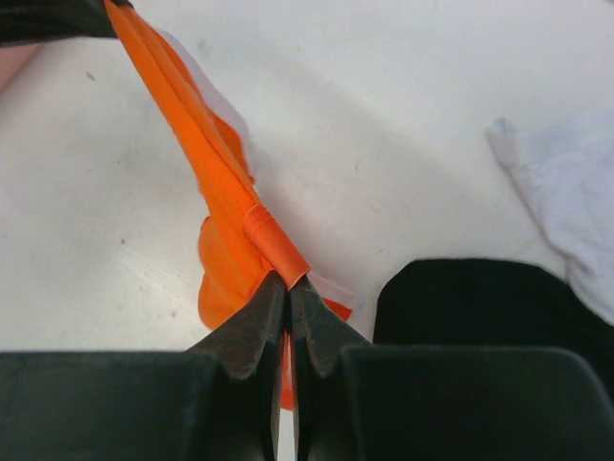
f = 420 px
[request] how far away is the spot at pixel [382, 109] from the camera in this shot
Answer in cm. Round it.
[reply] 42cm
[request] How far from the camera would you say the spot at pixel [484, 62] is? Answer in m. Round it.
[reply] 0.42m
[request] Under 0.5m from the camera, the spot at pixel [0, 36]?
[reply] Yep
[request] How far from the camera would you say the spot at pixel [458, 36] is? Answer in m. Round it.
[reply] 0.42m
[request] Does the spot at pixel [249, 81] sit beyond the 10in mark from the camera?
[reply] Yep
